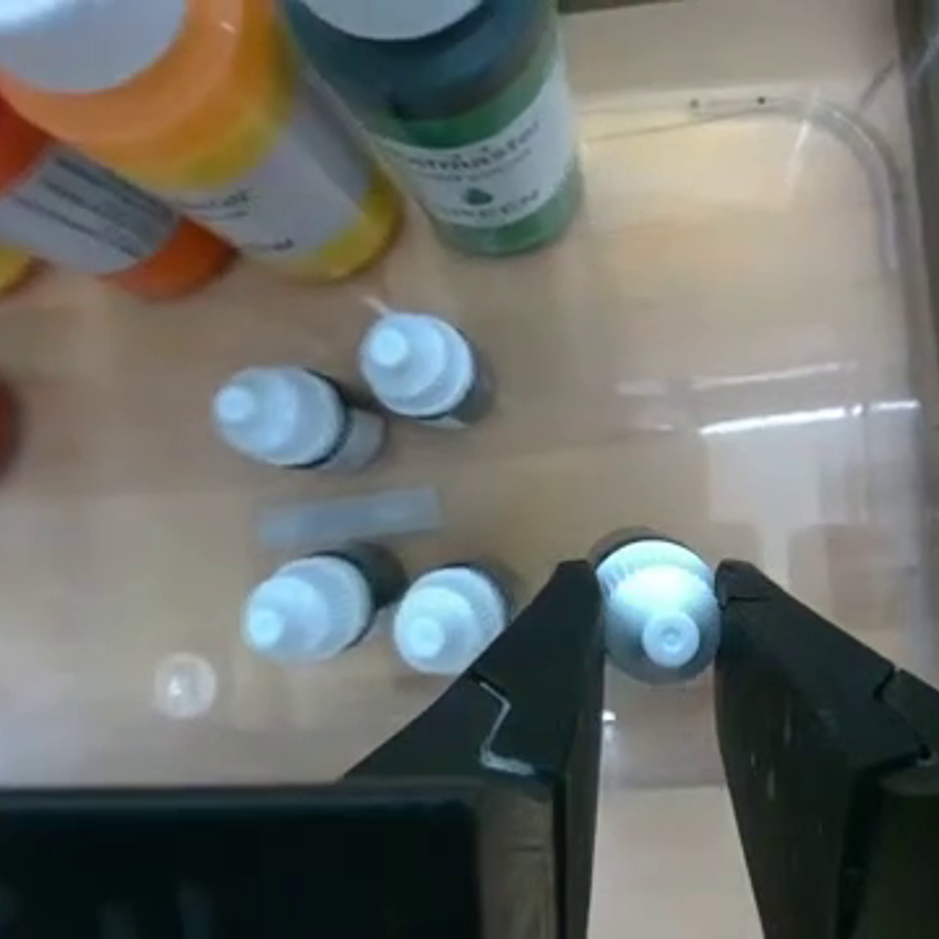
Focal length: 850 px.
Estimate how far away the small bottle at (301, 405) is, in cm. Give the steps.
Actual size: about 1.7 cm
Edges: (291, 465), (307, 370)
Size in pixels = sqrt((307 - 291)^2 + (465 - 370)^2) = 96 px
Distance from the camera = focal length * actual size / size in pixels = 850 * 1.7 / 96 = 15.1 cm
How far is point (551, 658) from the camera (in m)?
0.078
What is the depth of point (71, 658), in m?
0.189
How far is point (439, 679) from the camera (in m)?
0.184
